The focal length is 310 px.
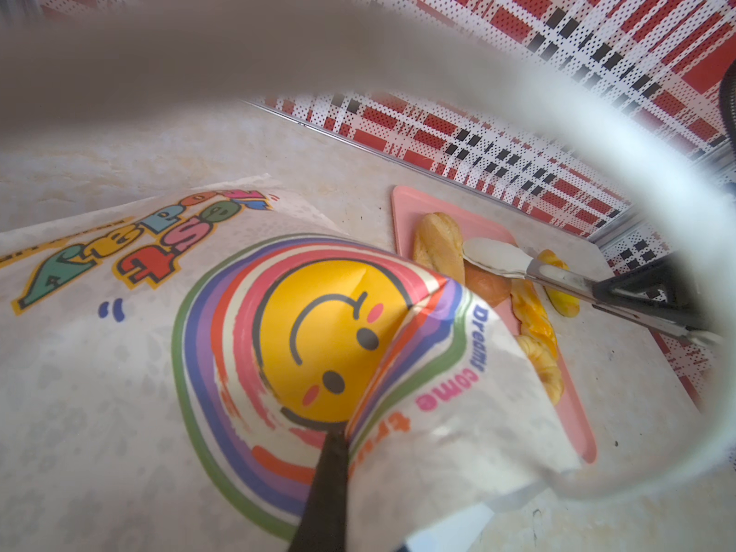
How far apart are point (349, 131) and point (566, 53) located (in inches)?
14.51

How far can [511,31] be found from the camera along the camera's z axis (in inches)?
19.19

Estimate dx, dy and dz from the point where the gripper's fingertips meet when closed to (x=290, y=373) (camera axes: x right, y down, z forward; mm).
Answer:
(-22, -15, 22)

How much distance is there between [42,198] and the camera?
262mm

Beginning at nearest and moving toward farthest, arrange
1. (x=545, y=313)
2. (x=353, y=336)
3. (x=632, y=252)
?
1. (x=353, y=336)
2. (x=545, y=313)
3. (x=632, y=252)

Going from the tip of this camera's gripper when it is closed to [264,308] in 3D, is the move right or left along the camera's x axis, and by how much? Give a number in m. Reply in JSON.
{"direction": "left", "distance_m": 0.035}

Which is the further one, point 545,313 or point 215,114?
point 545,313

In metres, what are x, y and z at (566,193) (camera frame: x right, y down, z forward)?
(0.465, -0.182, 0.765)

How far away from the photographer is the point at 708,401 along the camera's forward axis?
62.3 cm

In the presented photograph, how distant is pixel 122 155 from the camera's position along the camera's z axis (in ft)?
1.064

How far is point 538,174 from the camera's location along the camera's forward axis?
2.380 ft

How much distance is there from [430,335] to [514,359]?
0.028 m

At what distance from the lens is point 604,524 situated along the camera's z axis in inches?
14.76

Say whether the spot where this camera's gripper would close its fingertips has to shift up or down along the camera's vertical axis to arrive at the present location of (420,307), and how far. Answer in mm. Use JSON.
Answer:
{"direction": "up", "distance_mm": 39}

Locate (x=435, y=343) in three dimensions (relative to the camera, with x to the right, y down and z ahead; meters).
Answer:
(0.021, 0.020, 0.098)

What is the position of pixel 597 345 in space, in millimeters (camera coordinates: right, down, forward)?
(398, 113, 572)

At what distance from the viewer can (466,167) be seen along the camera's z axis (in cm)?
69.4

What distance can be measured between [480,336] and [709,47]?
0.751 meters

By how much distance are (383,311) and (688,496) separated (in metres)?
0.630

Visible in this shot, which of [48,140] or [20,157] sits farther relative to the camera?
[48,140]

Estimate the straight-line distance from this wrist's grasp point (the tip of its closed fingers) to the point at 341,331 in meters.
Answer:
0.039

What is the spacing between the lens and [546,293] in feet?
1.919

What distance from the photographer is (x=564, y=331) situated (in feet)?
1.797

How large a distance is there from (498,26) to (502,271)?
358mm

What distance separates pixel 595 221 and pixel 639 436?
519 millimetres

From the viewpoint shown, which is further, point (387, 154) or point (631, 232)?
point (631, 232)

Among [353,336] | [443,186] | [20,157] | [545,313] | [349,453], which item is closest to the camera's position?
[349,453]
